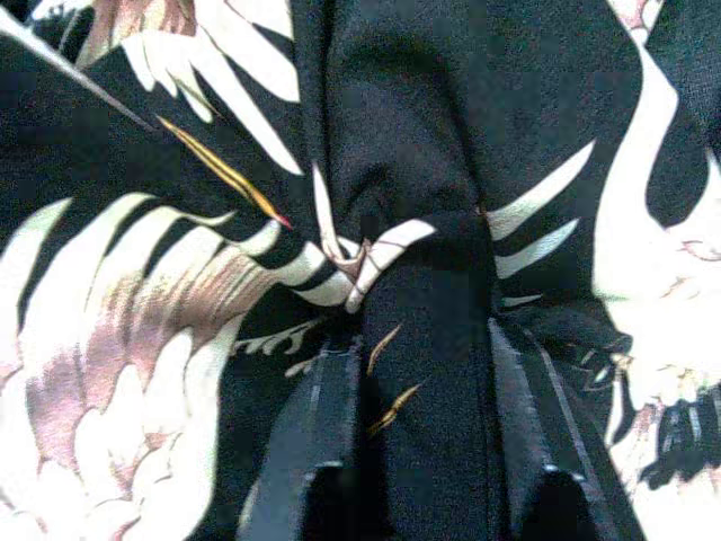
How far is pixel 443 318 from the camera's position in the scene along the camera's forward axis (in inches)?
3.55

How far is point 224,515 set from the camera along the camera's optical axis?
0.085m

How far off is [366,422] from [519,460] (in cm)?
2.8

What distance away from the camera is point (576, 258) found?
0.311ft

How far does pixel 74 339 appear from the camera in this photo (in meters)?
0.079

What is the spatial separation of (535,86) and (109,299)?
8.5 cm

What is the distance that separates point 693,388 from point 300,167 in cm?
10.4

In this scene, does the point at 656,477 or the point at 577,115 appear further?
the point at 656,477

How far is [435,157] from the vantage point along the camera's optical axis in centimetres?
8.6

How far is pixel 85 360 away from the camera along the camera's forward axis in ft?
0.263

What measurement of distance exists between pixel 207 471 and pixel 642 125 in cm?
10.4

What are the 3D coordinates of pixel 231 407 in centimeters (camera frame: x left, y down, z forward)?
(2.6, 2.7, 9.0)

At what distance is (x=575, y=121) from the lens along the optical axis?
85 mm

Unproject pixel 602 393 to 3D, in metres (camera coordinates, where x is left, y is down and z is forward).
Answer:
(-0.052, 0.027, 0.102)

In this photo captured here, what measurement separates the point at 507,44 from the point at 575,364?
6.8 cm

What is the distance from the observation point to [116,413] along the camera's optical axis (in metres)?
0.083

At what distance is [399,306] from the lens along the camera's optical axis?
91 mm

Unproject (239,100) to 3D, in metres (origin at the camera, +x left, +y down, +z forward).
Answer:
(0.022, -0.030, 0.083)

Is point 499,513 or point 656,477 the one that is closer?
point 499,513

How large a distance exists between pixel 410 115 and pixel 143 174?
0.162 ft
